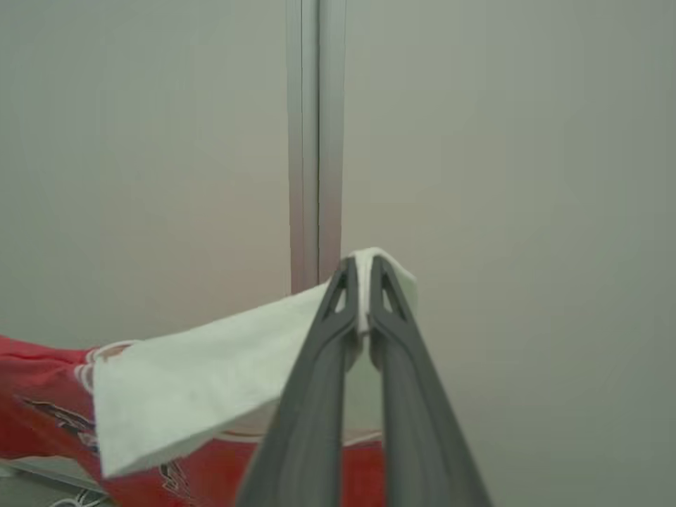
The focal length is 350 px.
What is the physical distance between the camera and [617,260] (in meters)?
0.360

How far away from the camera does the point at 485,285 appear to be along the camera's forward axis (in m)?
0.403

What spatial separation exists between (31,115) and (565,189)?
0.734m

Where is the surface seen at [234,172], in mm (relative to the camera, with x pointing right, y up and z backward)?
(-135, 106, -461)

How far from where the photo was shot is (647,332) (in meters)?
0.364

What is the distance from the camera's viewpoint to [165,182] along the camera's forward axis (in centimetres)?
48.7

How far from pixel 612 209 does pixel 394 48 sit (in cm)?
30.6

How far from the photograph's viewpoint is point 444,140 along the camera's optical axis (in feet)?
1.271

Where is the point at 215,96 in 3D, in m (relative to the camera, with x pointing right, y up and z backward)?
(-0.157, 0.202, -0.450)

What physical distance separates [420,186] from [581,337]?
265mm

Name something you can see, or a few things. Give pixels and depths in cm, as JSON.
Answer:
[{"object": "vertical metal strip", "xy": [314, 141], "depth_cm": 43.1}]

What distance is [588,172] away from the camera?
0.353 metres

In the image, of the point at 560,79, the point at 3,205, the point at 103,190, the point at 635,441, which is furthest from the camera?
the point at 3,205

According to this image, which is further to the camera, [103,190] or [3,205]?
[3,205]

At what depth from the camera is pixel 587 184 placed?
1.166ft

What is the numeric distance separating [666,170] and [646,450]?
34.6cm

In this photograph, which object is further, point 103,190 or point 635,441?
point 103,190

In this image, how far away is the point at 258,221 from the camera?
0.464 metres
